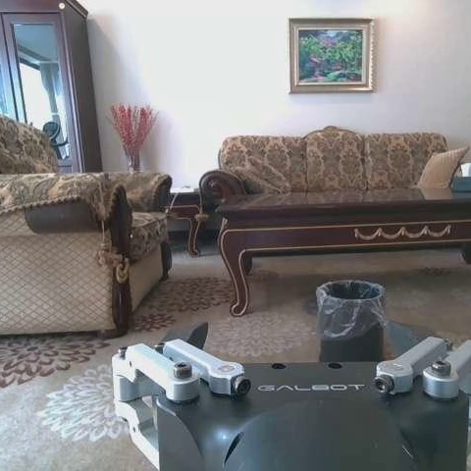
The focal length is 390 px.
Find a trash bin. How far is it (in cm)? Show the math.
Position in the image: (351, 321)
Endpoints: (318, 321), (384, 319)
Size in pixels = √((384 - 318)² + (321 - 319)²) = 66 px
Actual size ≈ 21.3 cm
Depth = focal length × actual size / size in pixels = 390 × 21.3 / 66 = 125.9 cm
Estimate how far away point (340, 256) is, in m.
2.735
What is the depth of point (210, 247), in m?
3.319
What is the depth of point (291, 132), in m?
3.685
